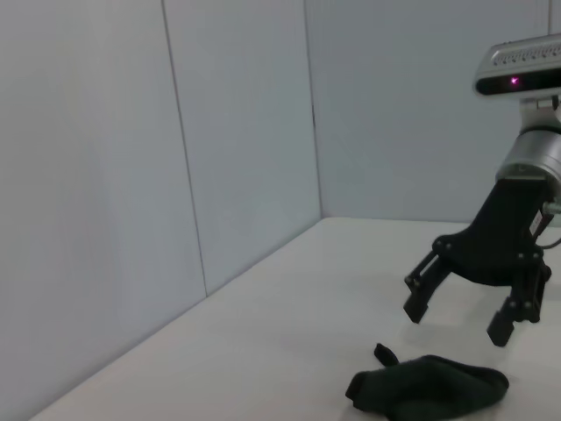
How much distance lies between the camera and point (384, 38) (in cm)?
88.6

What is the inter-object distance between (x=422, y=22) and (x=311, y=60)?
0.645ft

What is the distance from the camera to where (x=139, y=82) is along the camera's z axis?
599 mm

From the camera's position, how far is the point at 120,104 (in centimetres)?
57.8

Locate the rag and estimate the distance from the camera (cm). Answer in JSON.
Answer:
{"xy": [429, 389], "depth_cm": 44.5}

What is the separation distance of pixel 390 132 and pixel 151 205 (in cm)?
48.1

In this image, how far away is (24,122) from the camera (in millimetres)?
484

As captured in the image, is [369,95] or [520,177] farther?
[369,95]

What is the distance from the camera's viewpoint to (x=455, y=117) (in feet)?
2.88

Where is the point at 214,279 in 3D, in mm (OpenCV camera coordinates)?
(-85, 93, 748)

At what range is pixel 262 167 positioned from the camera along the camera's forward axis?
836mm

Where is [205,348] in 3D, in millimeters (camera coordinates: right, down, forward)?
(-77, 152, 599)

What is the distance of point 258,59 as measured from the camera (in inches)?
31.66

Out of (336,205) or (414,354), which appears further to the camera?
(336,205)

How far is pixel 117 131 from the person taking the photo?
57.7cm

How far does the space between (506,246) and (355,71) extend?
576mm

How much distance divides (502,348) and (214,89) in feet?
1.53

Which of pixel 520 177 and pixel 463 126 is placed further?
pixel 463 126
